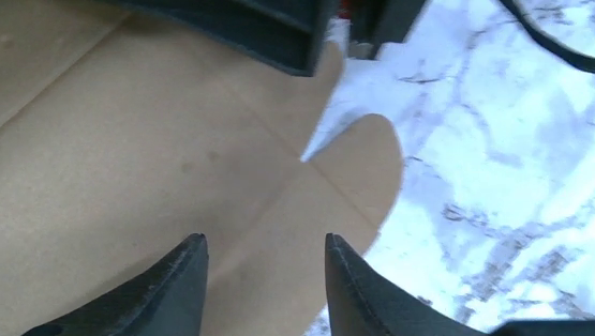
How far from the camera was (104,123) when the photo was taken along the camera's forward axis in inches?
6.86

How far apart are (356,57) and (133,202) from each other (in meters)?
0.099

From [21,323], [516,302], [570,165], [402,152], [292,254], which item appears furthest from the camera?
[570,165]

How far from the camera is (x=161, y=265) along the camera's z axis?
0.112 meters

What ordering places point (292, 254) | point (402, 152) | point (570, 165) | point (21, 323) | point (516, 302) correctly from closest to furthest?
point (21, 323) → point (292, 254) → point (402, 152) → point (516, 302) → point (570, 165)

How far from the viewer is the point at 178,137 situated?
185 mm

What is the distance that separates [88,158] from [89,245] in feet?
0.106

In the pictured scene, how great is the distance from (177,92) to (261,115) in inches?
1.42

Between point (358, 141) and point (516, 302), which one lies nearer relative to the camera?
point (358, 141)

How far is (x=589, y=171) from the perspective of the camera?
0.280m

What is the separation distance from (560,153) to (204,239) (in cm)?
22.3

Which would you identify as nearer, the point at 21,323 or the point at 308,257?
the point at 21,323

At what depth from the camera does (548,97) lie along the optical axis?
0.880 feet

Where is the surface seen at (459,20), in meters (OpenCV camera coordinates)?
(0.084, -0.076, 0.244)

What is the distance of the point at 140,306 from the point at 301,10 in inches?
3.51

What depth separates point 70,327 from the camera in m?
0.074

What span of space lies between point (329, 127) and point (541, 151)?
0.135m

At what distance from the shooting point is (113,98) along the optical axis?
0.577ft

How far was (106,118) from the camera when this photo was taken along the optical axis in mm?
175

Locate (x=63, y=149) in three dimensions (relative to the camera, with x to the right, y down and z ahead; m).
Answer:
(-0.086, -0.007, 0.168)

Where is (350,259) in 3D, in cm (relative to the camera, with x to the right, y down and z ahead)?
(1.3, 2.3, 11.7)

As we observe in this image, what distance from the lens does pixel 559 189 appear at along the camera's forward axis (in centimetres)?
26.9

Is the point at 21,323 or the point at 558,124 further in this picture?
the point at 558,124
